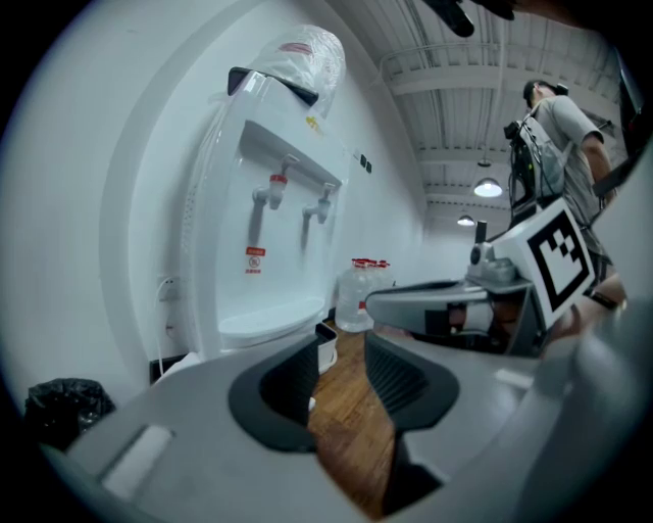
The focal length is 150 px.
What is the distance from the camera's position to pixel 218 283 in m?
0.188

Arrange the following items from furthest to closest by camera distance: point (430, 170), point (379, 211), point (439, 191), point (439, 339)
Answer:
point (439, 191) → point (430, 170) → point (379, 211) → point (439, 339)

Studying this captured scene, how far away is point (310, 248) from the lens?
0.337 metres

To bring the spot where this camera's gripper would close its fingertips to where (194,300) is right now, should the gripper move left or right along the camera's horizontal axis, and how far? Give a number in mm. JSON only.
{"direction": "left", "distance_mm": 171}

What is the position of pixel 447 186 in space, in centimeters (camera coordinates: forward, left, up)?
(274.7, -261.0, 165.8)

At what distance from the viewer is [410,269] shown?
2.933m

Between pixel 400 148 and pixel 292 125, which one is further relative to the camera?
pixel 400 148

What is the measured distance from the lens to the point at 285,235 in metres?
0.277

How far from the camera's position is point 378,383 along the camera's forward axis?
3.55 inches

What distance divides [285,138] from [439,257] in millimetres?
4145

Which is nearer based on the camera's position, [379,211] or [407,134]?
[379,211]

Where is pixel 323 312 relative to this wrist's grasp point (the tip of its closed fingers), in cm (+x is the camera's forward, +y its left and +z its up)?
(26.4, 2.4, -7.6)

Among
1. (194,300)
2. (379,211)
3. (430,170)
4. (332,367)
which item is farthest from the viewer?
(430,170)

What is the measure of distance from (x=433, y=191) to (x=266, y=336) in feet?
13.183

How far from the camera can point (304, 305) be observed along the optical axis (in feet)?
1.043

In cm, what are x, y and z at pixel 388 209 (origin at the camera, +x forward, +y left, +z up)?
(161.3, -64.6, 56.7)

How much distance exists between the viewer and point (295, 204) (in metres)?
0.282

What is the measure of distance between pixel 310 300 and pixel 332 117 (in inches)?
43.50

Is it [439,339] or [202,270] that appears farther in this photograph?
[202,270]

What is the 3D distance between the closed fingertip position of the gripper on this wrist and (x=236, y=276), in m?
0.184

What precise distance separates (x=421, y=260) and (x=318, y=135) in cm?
404.9

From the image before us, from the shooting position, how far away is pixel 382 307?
0.377ft

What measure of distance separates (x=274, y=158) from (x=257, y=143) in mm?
41

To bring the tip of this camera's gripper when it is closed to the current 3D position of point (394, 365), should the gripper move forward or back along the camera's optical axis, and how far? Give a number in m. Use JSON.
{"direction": "back", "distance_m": 0.034}

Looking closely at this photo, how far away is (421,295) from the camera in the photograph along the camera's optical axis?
10.0 cm

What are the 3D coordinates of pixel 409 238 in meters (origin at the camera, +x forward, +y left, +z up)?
(2.488, -1.378, 0.384)

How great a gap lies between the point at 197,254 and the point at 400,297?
20.8 centimetres
